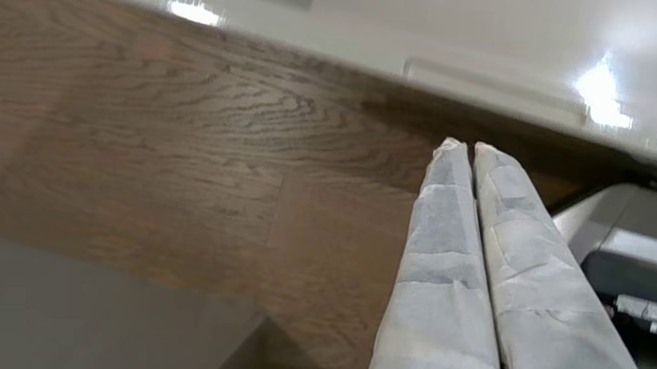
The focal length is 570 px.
Distance from the surface at (145, 329) to the surface at (352, 252), in mm? Tell me briefly.
Answer: I'd say 335 mm.
From the camera's point of view, which is nearer: the surface at (207, 264) or the surface at (145, 329)? Tell me briefly.
Answer: The surface at (145, 329) is closer.
How far are the surface at (143, 80) and the surface at (207, 264) from each other, in mm? Tell me briefly.
Answer: About 327 mm apart.
Say the depth of the surface at (347, 116). Answer in mm. Tell me briefly.
Answer: The depth is 961 mm.
Tell me the distance between the camera and the surface at (352, 252). Answer in mm. Tell me briefly.
Answer: The camera is 971 mm from the surface at (352, 252).
How far back from the lens is the surface at (525, 142), in mm? Tell me briefly.
Answer: 912 mm.
From where this photo was taken, how far away is the surface at (143, 80), in mm? Tell me briefly.
Answer: Estimated at 1012 mm.
